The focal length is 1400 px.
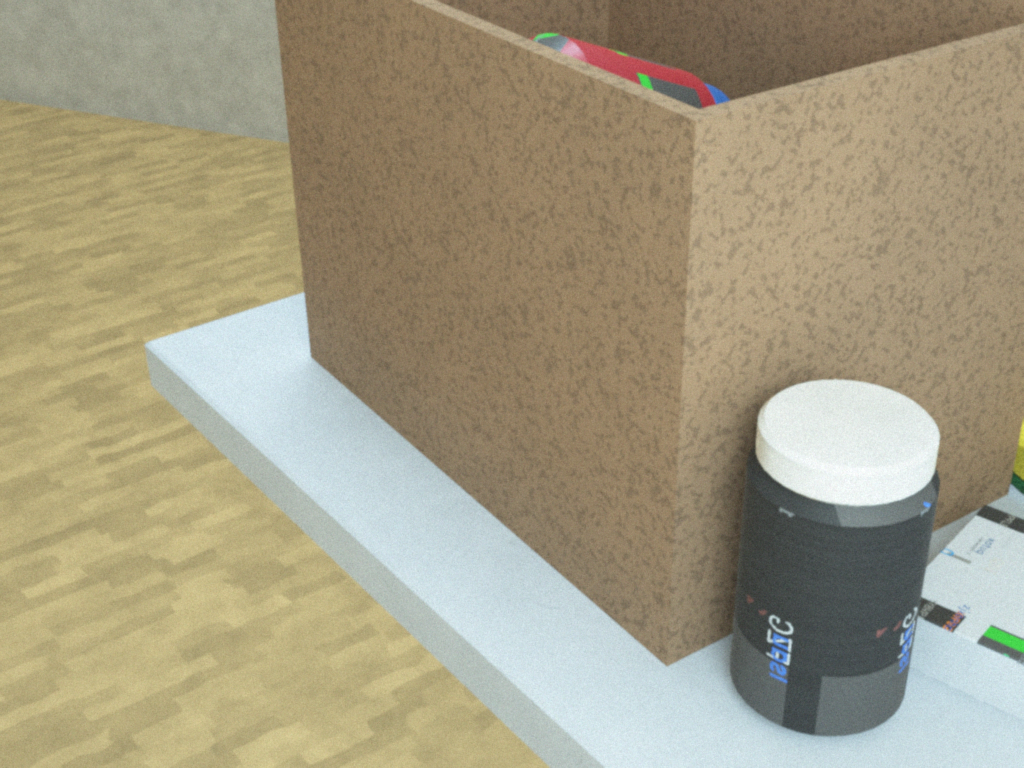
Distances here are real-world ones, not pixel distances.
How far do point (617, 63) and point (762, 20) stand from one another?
0.373 feet

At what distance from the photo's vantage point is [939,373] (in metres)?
0.56

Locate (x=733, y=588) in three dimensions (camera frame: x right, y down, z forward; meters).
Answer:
(0.086, 0.079, 0.544)

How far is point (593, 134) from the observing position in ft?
1.56

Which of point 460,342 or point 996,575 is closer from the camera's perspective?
point 996,575

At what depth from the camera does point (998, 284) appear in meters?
0.56

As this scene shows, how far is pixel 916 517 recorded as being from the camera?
18.02 inches

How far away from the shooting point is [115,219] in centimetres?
320.7

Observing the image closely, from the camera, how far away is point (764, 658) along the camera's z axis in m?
0.50

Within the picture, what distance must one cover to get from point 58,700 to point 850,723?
61.35 inches

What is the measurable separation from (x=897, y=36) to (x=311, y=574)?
1.60 m

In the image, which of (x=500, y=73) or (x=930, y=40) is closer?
(x=500, y=73)

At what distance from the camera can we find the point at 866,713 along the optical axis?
19.52 inches

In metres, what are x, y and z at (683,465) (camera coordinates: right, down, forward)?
(0.061, 0.029, 0.495)

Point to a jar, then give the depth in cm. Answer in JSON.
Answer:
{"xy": [833, 555], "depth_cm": 45.9}

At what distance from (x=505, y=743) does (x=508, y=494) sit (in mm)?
1228

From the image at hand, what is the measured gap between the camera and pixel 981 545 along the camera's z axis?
22.07 inches

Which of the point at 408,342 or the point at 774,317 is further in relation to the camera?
the point at 408,342
